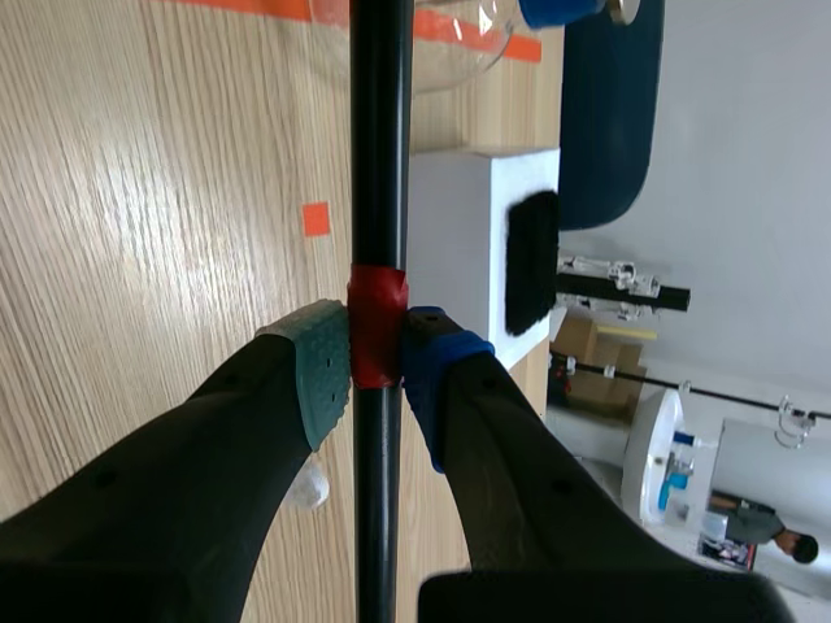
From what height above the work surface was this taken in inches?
It's 8.7 in up.

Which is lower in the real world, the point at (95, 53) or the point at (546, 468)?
It's the point at (95, 53).

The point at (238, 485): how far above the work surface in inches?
It's 6.4 in up.

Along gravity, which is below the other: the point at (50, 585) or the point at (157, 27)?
It's the point at (157, 27).

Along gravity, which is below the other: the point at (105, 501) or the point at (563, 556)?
The point at (105, 501) is lower.

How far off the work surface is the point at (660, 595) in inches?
It's 8.6 in up.

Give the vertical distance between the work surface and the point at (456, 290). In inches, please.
Its height is 1.9 in.

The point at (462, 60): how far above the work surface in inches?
It's 3.1 in up.

